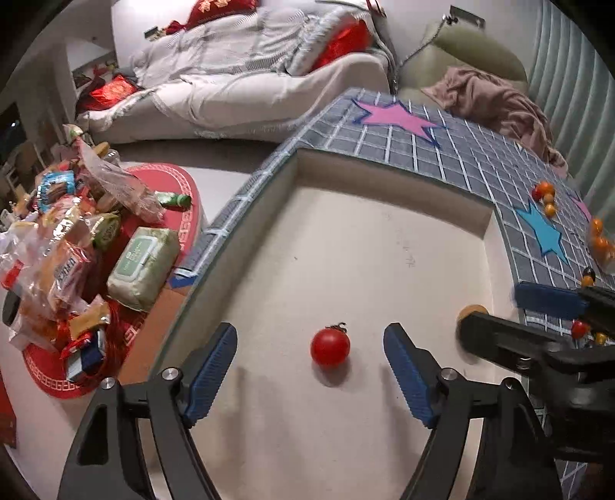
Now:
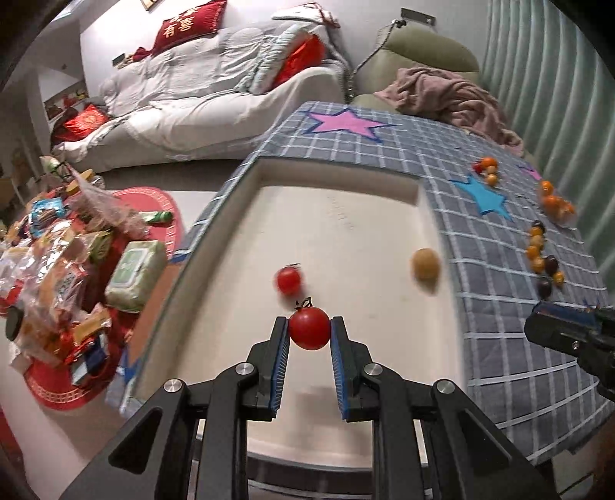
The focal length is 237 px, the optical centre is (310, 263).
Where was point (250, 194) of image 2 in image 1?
[283, 196]
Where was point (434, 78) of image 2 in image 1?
[485, 82]
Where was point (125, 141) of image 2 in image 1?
[152, 113]
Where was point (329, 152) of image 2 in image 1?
[381, 152]
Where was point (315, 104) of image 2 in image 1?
[361, 92]
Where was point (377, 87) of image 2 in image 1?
[424, 83]
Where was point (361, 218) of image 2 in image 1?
[423, 251]
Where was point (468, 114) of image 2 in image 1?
[517, 126]
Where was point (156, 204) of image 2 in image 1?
[175, 183]
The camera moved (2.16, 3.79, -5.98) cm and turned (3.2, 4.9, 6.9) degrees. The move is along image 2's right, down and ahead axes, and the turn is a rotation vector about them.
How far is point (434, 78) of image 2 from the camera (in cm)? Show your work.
Match in image 1: (485, 82)
Lens distortion: too large to triangulate
Depth by eye ≈ 68.8 cm
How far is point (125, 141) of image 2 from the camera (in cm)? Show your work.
Match in image 1: (152, 113)
Lens distortion: too large to triangulate
Depth by eye ≈ 103.6 cm
